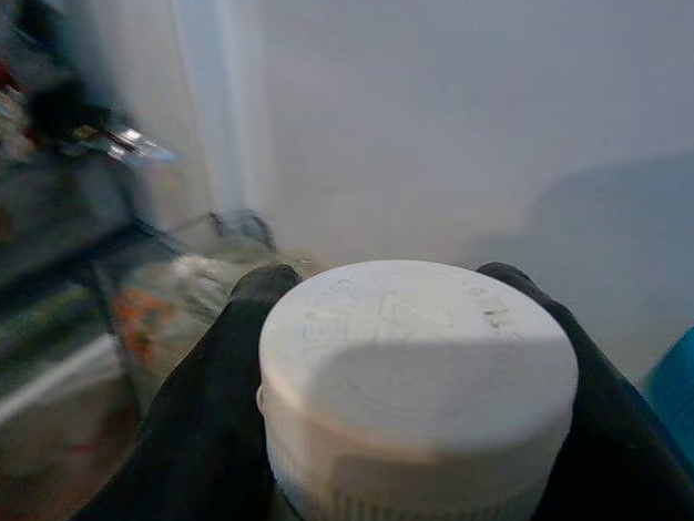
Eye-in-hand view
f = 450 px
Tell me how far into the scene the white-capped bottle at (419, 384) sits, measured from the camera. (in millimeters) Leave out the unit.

56

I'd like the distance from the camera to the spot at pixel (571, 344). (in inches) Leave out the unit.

2.6

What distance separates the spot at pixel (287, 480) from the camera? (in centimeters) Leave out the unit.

5.8

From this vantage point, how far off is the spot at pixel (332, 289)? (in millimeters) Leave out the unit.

66

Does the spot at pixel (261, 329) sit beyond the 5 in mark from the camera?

No

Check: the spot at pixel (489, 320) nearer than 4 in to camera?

Yes

